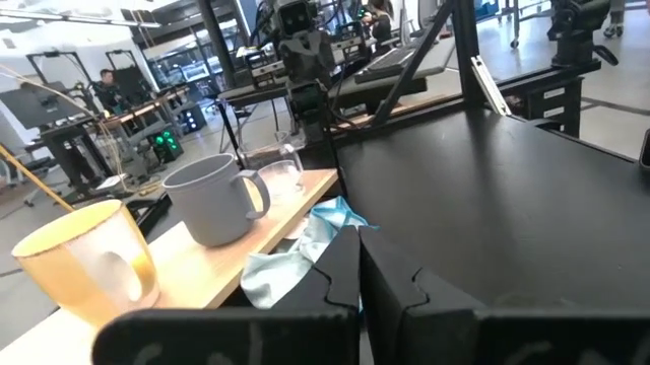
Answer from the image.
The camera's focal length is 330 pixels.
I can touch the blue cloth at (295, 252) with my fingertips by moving 2 in to the left, 6 in down and 9 in forward.
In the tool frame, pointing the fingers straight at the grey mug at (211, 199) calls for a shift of 6 in to the left and 3 in down.
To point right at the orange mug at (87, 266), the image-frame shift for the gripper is down.
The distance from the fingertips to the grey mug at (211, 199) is 11 in.
